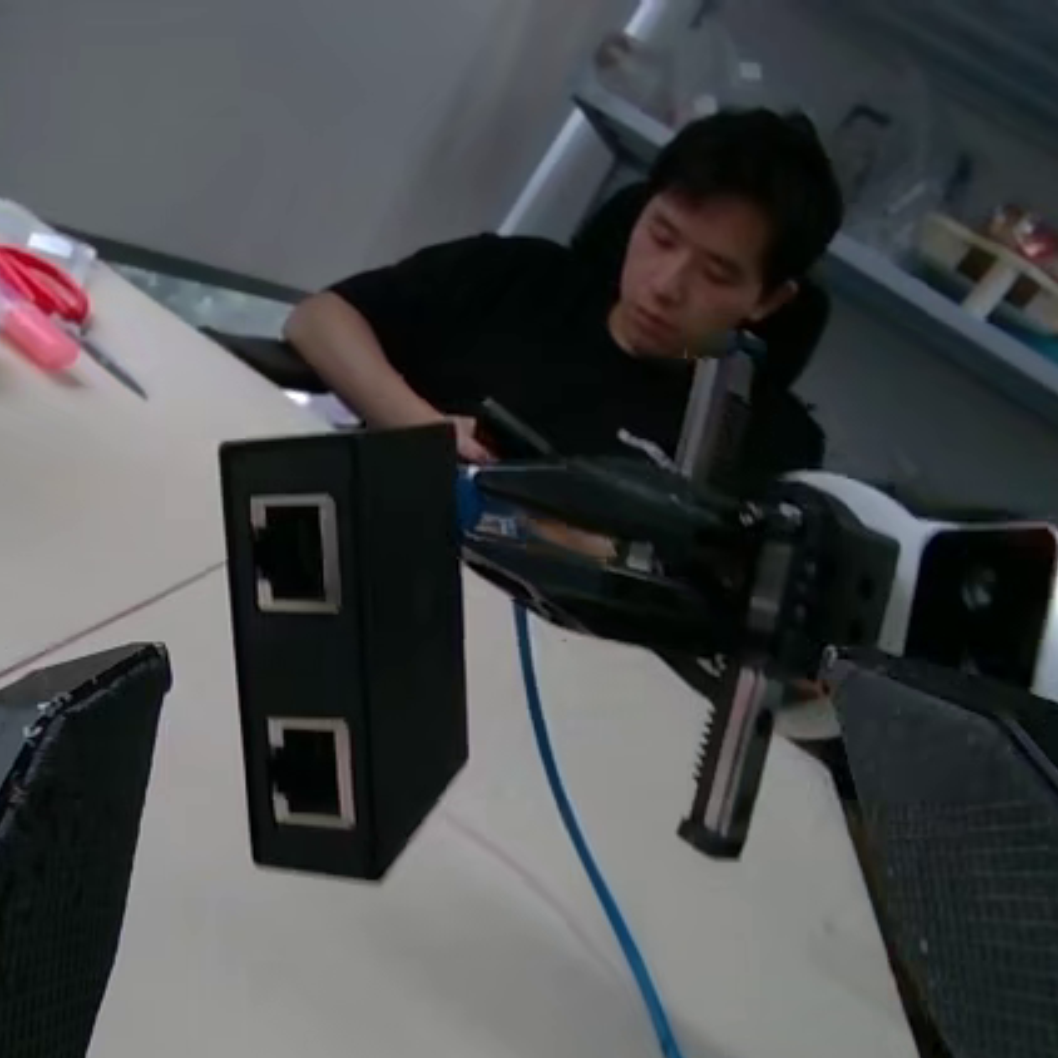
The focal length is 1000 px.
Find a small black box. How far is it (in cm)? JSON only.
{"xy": [342, 522], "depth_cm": 12.1}
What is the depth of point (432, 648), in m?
0.141
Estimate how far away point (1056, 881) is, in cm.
6.6
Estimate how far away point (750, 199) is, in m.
0.961
